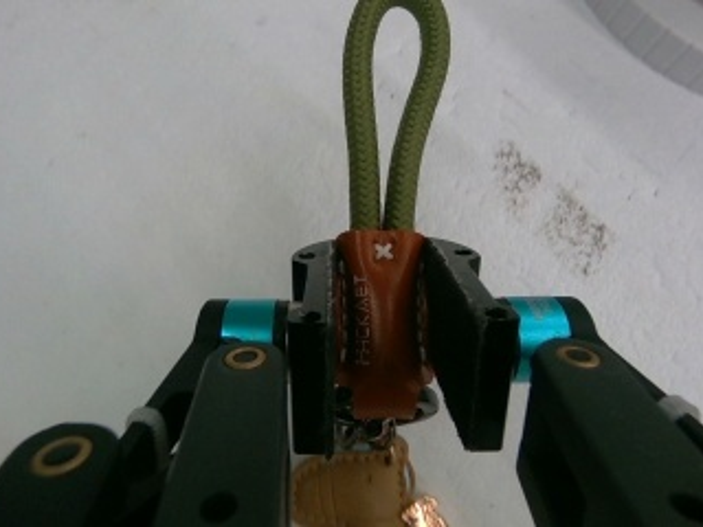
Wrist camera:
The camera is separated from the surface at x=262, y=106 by 17.2 cm.
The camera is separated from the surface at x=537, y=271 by 16.1 cm.
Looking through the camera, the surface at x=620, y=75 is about 19.3 cm away.
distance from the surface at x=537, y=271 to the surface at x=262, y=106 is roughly 11.1 cm
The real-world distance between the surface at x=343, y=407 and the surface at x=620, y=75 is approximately 17.9 cm.
